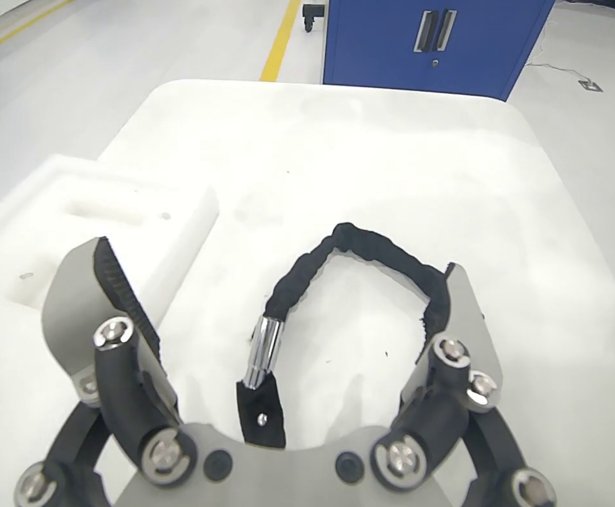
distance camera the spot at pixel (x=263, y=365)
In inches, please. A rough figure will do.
About 8in
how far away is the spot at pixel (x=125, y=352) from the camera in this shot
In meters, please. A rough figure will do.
About 0.08m
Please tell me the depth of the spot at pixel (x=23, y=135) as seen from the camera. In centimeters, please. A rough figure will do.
About 143cm
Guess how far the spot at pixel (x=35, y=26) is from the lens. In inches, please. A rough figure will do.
About 95in
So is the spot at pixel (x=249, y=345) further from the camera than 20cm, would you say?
Yep
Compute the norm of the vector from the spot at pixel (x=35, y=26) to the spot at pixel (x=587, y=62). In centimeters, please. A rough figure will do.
About 452cm
